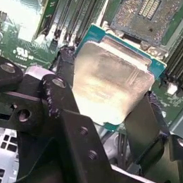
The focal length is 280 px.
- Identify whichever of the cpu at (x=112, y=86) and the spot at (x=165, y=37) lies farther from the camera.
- the spot at (x=165, y=37)
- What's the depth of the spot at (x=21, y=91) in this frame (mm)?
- 105 millimeters
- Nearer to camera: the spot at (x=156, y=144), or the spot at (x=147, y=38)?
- the spot at (x=156, y=144)
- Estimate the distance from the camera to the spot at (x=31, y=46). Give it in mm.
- 273 millimeters
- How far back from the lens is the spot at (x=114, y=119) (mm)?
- 160 millimeters
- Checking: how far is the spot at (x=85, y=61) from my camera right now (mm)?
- 139 millimeters
